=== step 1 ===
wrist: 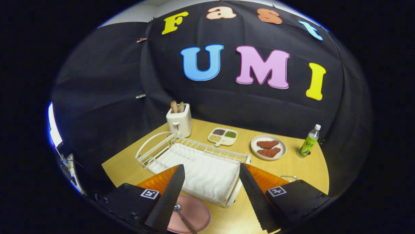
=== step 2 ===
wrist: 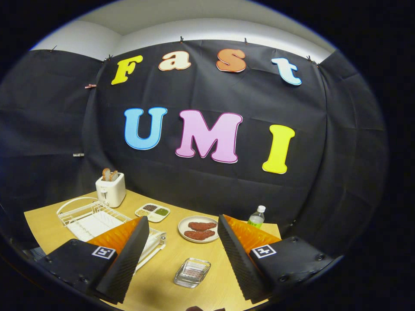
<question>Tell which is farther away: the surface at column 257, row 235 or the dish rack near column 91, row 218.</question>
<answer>Of the two, the surface at column 257, row 235 and the dish rack near column 91, row 218, the farther is the dish rack near column 91, row 218.</answer>
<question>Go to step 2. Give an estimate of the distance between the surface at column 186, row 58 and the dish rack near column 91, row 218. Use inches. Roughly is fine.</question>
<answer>Measured in 3D, the distance from the surface at column 186, row 58 to the dish rack near column 91, row 218 is 46 inches.</answer>
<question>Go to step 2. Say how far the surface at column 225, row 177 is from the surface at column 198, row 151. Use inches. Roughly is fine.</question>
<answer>The surface at column 225, row 177 and the surface at column 198, row 151 are 9 inches apart.</answer>
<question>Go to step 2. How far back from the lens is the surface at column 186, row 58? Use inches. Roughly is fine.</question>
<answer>Measured from the camera, the surface at column 186, row 58 is 28 inches away.</answer>
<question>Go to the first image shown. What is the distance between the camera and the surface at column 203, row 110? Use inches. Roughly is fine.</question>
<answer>The range from the camera to the surface at column 203, row 110 is 34 inches.</answer>
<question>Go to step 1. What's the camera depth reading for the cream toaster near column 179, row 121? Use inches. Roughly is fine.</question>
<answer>The depth at the cream toaster near column 179, row 121 is 22 inches.</answer>
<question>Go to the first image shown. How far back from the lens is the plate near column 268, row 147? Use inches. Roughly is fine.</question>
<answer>The depth at the plate near column 268, row 147 is 20 inches.</answer>
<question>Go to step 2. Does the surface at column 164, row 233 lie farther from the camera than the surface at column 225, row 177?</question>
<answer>no</answer>
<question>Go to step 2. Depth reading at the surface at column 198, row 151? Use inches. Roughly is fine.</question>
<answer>Seen from the camera, the surface at column 198, row 151 lies at a depth of 30 inches.</answer>
